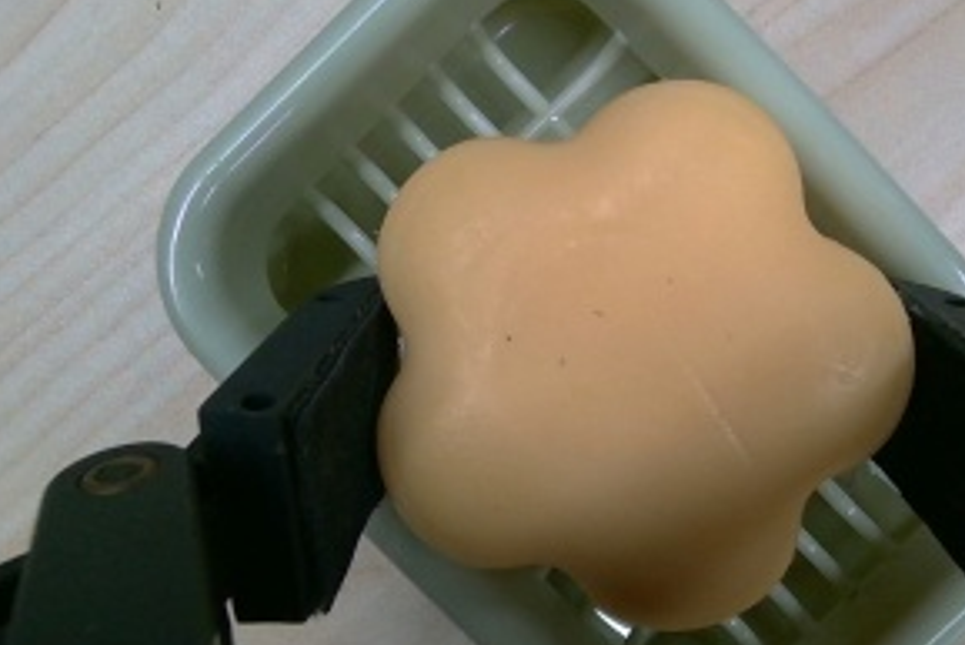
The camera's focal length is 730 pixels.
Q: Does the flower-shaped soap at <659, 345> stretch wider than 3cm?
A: Yes
